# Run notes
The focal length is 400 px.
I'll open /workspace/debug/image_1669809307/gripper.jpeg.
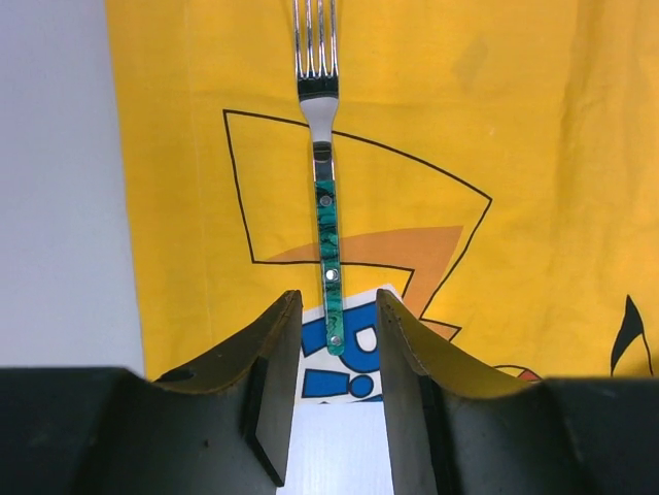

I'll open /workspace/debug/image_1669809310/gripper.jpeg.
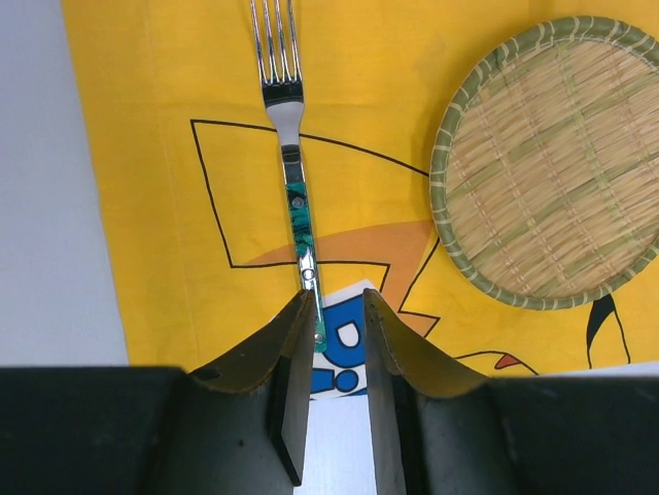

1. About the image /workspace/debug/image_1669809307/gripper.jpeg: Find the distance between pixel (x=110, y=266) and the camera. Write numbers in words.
Twenty-five centimetres
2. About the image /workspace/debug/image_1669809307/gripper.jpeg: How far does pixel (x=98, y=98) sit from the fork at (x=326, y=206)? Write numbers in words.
Fourteen centimetres
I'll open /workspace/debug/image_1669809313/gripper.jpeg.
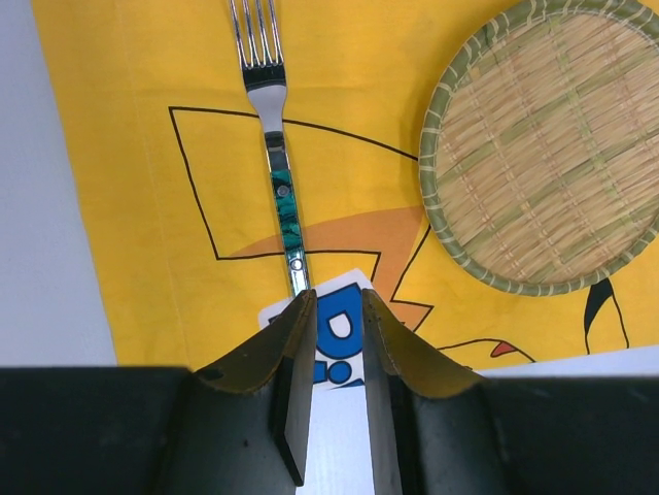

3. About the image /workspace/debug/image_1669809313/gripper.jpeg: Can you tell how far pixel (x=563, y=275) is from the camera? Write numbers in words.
Twenty-six centimetres
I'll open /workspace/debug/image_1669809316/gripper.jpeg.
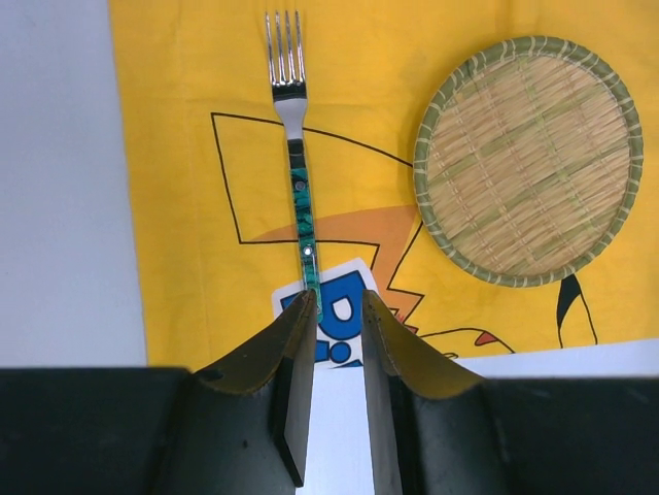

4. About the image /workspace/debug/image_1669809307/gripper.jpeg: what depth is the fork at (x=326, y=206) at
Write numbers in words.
Twenty-four centimetres
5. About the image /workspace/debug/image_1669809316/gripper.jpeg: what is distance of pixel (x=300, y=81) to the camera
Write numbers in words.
Twenty-eight centimetres
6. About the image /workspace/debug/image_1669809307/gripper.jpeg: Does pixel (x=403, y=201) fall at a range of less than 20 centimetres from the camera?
No
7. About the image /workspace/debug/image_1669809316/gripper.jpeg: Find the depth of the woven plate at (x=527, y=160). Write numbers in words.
Thirty centimetres
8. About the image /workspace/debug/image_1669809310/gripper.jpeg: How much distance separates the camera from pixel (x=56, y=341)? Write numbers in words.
Twenty-six centimetres
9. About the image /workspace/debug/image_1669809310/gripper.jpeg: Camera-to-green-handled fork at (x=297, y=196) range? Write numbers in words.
Twenty-four centimetres
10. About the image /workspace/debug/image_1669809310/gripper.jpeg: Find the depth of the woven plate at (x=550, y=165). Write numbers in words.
Twenty-six centimetres
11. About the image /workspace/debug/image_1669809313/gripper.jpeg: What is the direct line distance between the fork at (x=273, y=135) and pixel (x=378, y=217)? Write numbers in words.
Eight centimetres
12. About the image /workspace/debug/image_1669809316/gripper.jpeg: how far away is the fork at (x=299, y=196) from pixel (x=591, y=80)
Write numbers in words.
Twenty-three centimetres
